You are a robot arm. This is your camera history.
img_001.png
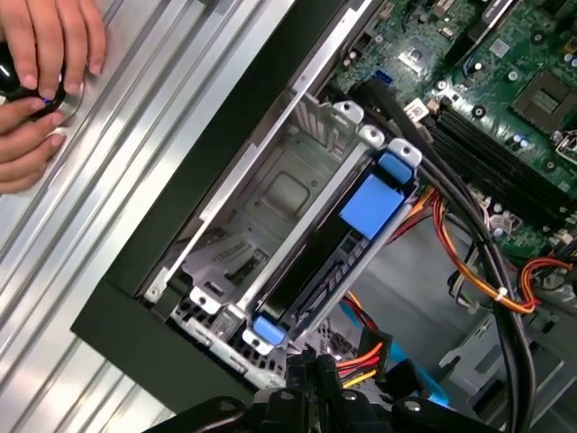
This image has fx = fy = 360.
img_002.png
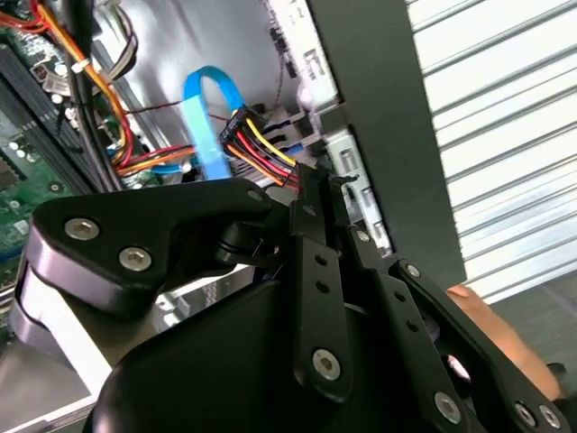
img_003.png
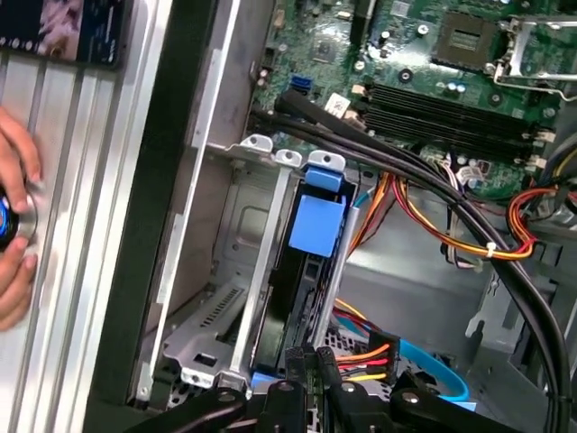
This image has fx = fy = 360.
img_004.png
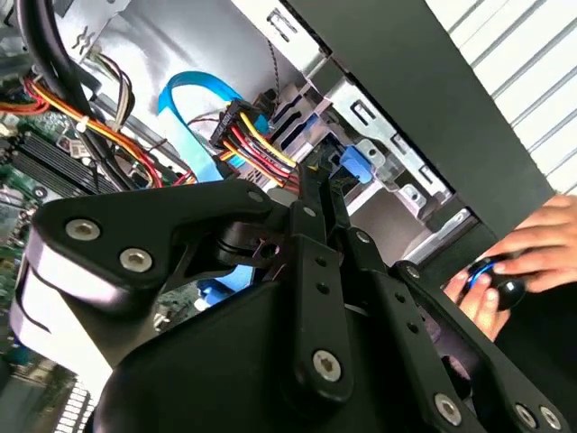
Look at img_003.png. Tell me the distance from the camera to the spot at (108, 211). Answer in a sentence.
The picture puts the spot at (108, 211) at a depth of 34.9 centimetres.
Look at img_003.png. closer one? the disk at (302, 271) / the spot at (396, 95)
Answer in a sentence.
When the disk at (302, 271) and the spot at (396, 95) are compared by distance to the camera, the closer is the disk at (302, 271).
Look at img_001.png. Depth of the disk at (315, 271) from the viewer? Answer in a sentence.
From the lens, the disk at (315, 271) is about 18.6 centimetres away.
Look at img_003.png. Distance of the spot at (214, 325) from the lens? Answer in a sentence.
The range from the camera to the spot at (214, 325) is 23.2 centimetres.
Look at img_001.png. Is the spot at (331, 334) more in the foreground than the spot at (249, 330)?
no
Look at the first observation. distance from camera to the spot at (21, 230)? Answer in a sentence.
The distance between the lens and the spot at (21, 230) is 37.1 centimetres.
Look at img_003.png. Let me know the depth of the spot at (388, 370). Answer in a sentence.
Along the camera's viewing axis, the spot at (388, 370) is 18.1 centimetres out.
